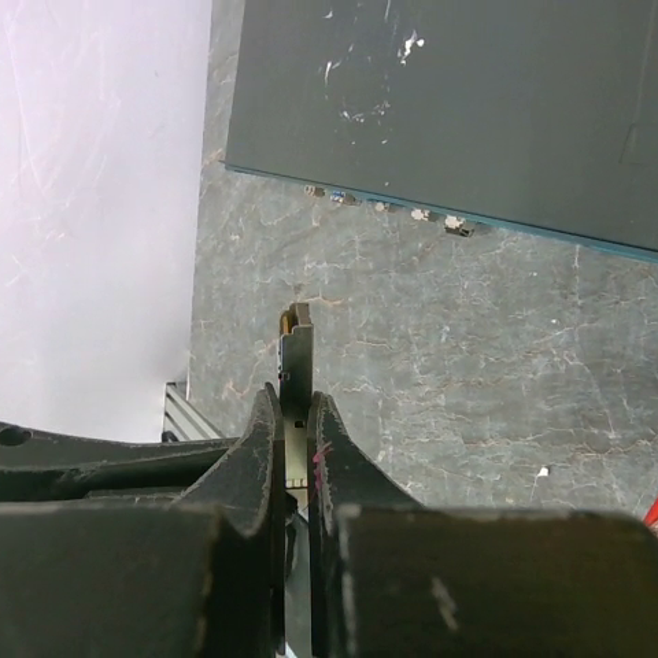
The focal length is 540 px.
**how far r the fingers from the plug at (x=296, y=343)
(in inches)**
1.0 in.

